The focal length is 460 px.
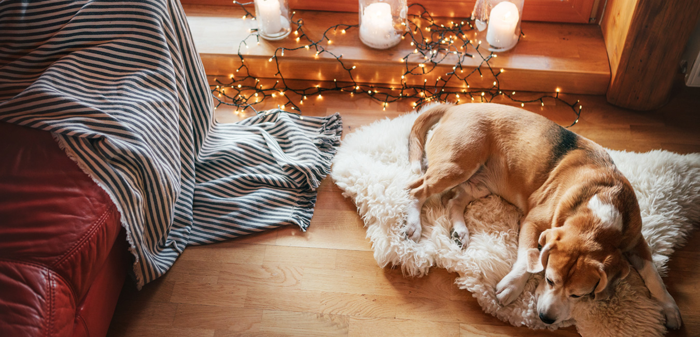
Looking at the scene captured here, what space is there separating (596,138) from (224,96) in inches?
82.8

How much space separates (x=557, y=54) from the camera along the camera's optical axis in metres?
2.66

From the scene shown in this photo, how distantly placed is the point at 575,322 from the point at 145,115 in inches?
72.3

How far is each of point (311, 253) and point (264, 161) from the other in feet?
1.82

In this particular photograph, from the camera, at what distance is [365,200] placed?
2.13 m

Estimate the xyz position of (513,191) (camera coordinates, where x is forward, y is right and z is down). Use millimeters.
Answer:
(2041, 724, 100)

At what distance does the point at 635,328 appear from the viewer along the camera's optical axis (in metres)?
1.69

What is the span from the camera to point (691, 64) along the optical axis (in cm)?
252

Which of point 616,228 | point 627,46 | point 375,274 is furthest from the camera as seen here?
point 627,46

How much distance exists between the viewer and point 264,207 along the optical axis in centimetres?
216

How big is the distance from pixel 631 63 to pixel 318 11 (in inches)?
73.0

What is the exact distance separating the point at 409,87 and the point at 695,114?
5.11 ft

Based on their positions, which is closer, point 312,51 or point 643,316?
point 643,316

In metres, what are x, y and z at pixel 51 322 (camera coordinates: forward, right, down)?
(1.39, -0.90, 0.47)

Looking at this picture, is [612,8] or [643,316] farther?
[612,8]

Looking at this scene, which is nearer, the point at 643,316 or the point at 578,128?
the point at 643,316

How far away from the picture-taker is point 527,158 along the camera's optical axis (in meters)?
1.94

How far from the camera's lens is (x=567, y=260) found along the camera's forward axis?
62.7 inches

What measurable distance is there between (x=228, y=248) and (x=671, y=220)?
1940mm

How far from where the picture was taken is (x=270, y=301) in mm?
1886

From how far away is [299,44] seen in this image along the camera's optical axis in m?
2.79

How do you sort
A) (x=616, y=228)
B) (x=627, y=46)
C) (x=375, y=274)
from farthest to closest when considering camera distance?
(x=627, y=46)
(x=375, y=274)
(x=616, y=228)

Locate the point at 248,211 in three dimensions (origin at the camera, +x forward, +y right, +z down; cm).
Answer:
(212, -47, 20)
